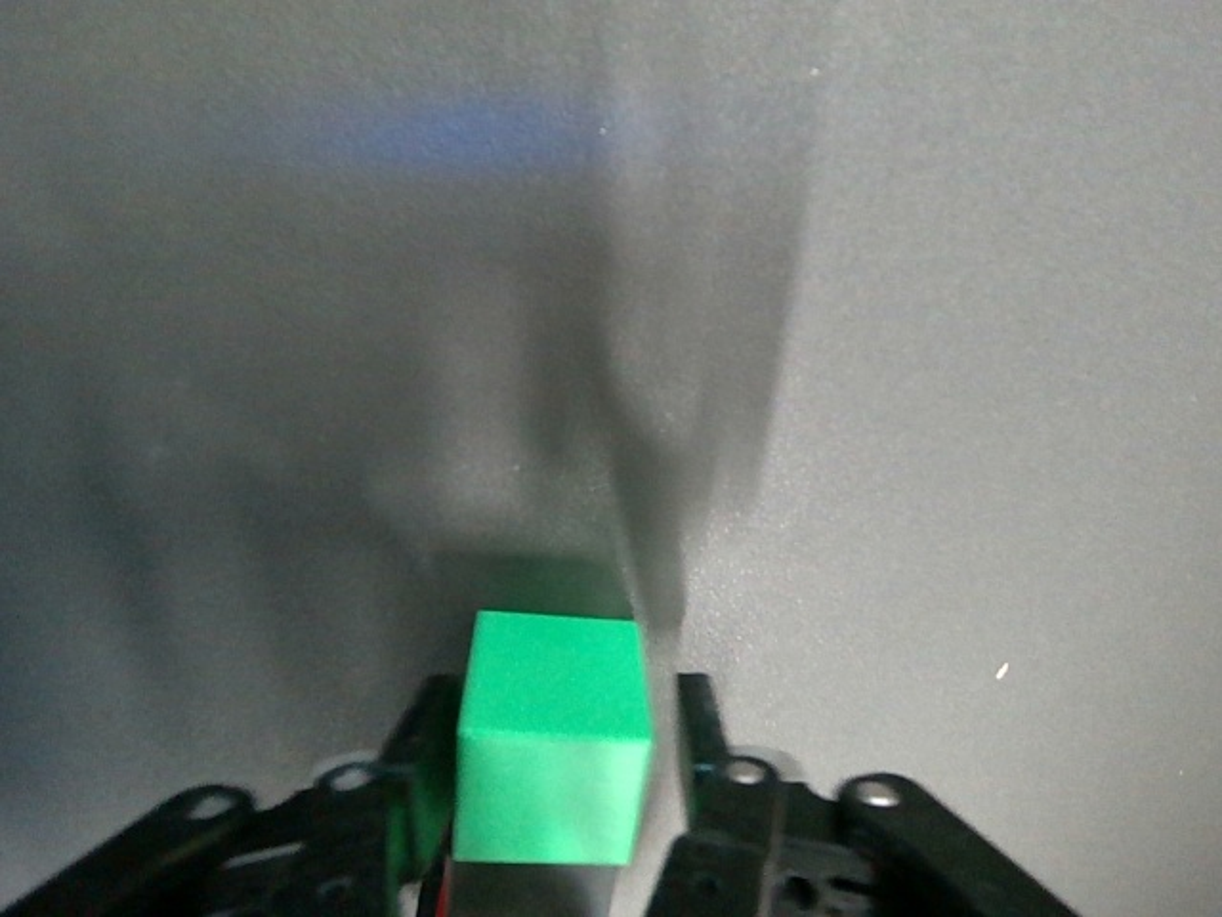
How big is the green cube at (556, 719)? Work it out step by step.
Physical size ≈ 4.5 cm
Endpoints: (549, 863), (561, 618)
Size in the image = √((561 - 549)² + (863 - 618)²) = 245 px
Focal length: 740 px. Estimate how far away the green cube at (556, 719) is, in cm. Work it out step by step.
Depth = focal length · physical size / size in the image = 740 · 4.5 / 245 = 13.6 cm
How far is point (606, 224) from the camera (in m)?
0.122
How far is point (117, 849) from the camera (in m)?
0.099
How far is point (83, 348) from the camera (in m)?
0.127
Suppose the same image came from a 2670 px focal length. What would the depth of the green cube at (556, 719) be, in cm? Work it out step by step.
Depth = focal length · physical size / size in the image = 2670 · 4.5 / 245 = 49.0 cm
